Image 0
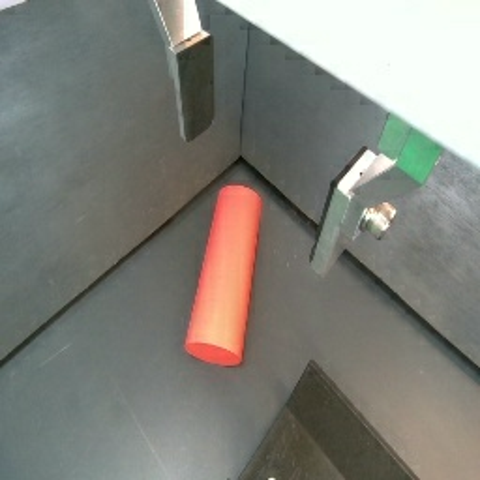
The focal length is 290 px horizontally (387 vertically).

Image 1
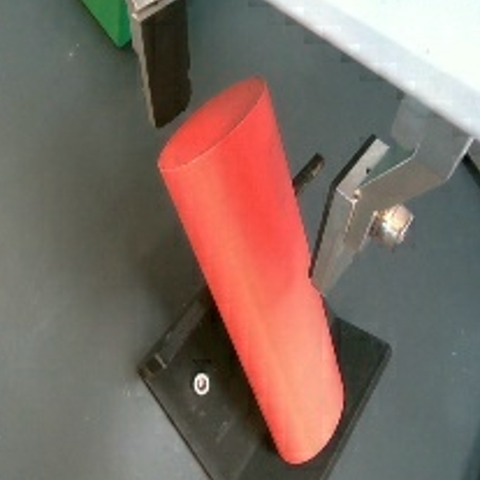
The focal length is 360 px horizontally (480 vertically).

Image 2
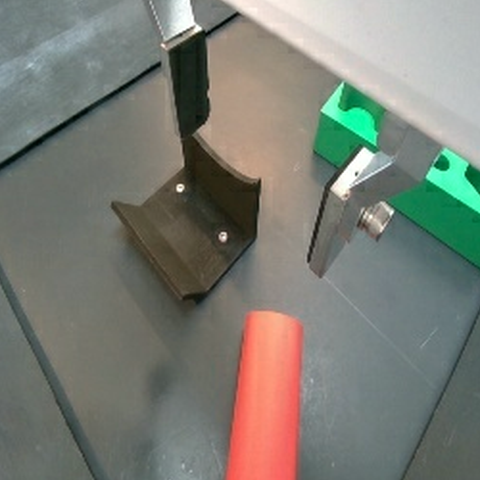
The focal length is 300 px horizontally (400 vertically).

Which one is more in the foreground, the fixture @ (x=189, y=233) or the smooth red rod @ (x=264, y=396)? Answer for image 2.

The smooth red rod.

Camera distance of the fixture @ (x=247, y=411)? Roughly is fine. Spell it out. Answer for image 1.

Twenty-two centimetres.

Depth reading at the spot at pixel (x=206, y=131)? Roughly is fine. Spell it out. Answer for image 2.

Forty-two centimetres.

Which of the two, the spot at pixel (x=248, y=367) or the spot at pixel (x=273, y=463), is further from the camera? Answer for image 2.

The spot at pixel (x=248, y=367).

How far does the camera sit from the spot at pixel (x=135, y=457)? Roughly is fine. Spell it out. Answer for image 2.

Twenty-five centimetres.

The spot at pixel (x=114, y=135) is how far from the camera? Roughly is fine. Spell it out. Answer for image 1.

Twenty-four centimetres.

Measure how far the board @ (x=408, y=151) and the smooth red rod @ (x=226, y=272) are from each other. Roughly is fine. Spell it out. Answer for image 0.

Twenty-one centimetres.

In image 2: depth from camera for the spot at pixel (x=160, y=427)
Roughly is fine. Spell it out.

Twenty-six centimetres.

